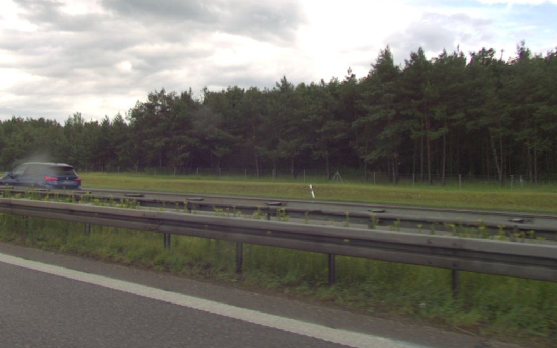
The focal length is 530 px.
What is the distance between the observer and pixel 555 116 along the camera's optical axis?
45367 millimetres

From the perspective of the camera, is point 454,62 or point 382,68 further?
point 382,68

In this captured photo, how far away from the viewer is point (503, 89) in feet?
169

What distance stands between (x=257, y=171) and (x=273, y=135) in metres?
4.80

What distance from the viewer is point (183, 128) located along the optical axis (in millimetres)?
67762

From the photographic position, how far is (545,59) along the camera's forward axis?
55355 mm

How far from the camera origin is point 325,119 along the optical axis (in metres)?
56.3

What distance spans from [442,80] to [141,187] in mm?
44559

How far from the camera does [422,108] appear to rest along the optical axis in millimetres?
51616

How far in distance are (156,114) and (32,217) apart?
64031 millimetres

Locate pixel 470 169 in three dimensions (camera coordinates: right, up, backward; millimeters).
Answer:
(22483, 675, -69121)

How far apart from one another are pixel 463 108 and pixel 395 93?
5949mm

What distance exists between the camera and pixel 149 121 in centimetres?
6805

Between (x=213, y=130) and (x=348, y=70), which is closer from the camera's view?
(x=213, y=130)

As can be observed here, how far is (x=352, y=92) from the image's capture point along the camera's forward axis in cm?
6713

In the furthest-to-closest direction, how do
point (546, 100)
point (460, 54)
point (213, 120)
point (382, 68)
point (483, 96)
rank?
point (213, 120) → point (460, 54) → point (382, 68) → point (483, 96) → point (546, 100)

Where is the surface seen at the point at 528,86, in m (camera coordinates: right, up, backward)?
(20.37, 7.23, -48.53)

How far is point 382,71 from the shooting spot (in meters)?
55.7

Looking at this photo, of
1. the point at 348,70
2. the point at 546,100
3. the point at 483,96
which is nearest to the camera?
the point at 546,100

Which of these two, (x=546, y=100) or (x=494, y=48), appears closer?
(x=546, y=100)

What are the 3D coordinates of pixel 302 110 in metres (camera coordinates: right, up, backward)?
(2.68, 7.51, -65.76)

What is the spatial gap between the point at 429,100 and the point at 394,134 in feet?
14.7

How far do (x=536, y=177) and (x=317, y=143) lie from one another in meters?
18.7
